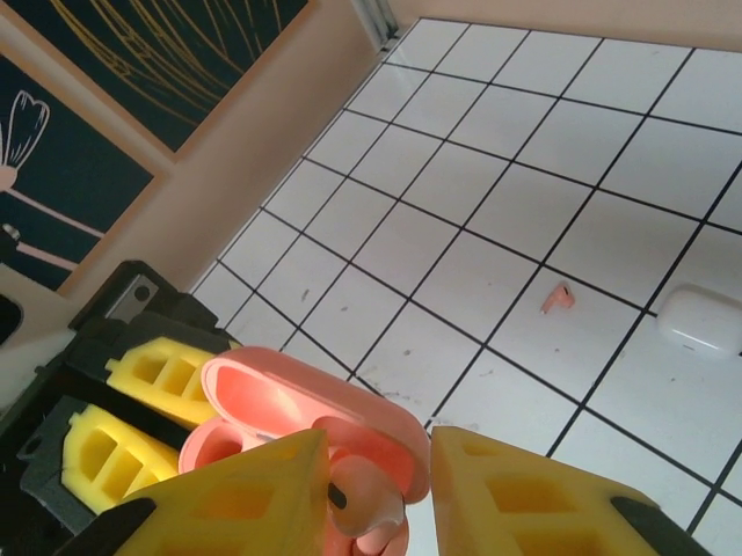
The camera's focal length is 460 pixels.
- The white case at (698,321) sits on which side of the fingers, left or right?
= right
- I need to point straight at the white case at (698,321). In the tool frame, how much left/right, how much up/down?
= right by 0.255 m, down by 0.114 m
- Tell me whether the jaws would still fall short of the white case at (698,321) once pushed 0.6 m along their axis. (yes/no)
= no
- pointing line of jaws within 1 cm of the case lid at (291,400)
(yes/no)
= no
